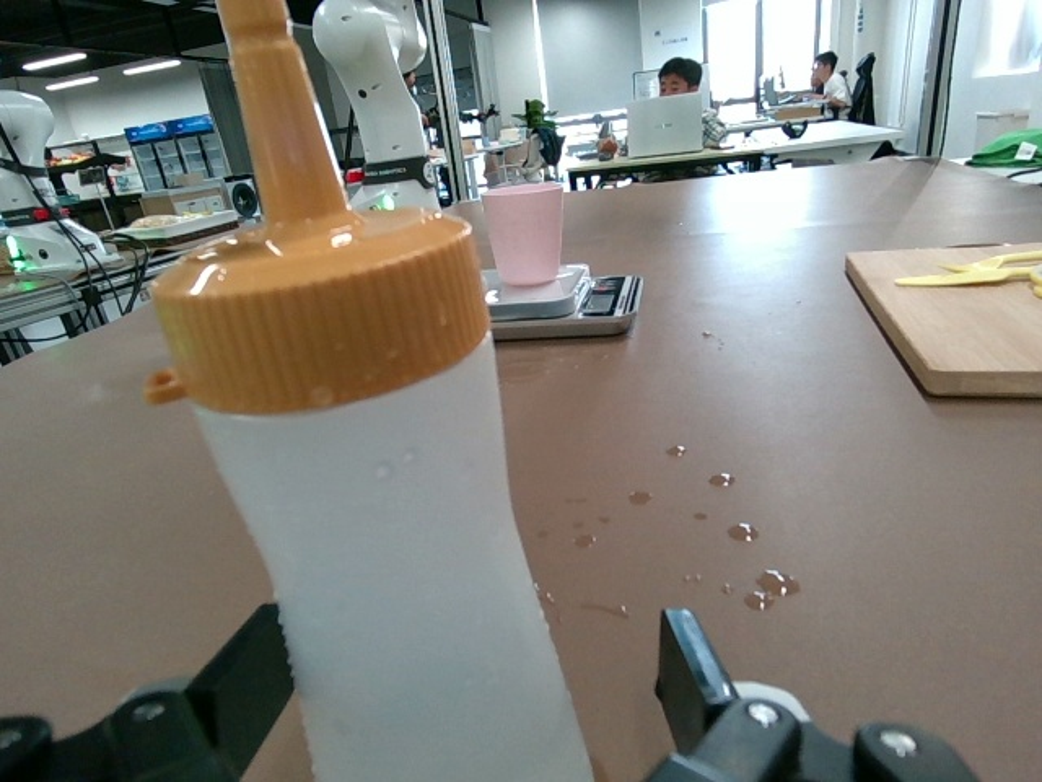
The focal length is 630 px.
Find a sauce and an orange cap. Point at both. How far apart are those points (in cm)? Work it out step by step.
Sauce: pixel (367, 474), depth ≈ 10.3 cm
Orange cap: pixel (310, 300), depth ≈ 9.2 cm
Gap in the image plane ≈ 2.7 cm
Depth gap = 10.3 - 9.2 = 1.1 cm
Distance = √(gap in the image plane² + depth gap²) = √(2.7² + 1.1²) = 2.9 cm
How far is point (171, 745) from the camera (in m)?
0.10
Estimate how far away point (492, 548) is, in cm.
12.3
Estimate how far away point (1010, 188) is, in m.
0.96
